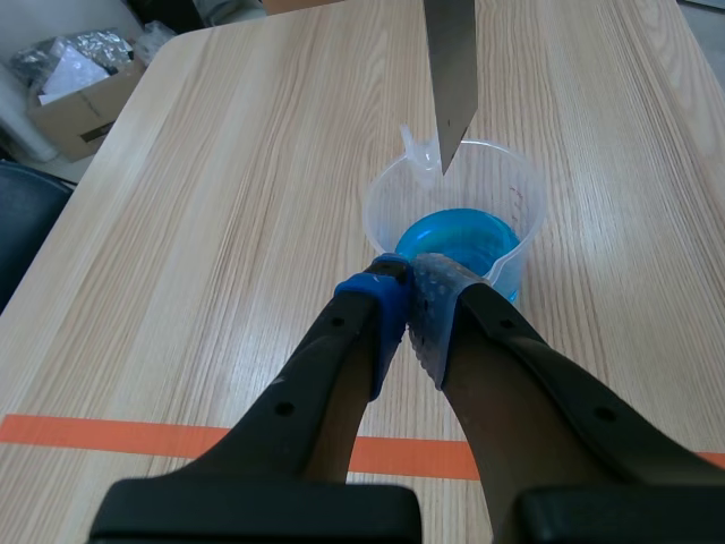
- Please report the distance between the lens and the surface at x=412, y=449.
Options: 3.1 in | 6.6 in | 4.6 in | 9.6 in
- 9.6 in
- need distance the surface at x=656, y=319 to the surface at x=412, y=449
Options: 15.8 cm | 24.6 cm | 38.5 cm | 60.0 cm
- 15.8 cm
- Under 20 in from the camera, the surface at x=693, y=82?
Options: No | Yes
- Yes
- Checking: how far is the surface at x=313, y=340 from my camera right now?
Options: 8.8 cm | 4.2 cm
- 8.8 cm
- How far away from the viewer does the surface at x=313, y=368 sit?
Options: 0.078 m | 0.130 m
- 0.078 m
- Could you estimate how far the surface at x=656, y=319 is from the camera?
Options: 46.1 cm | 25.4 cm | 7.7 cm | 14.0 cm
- 25.4 cm
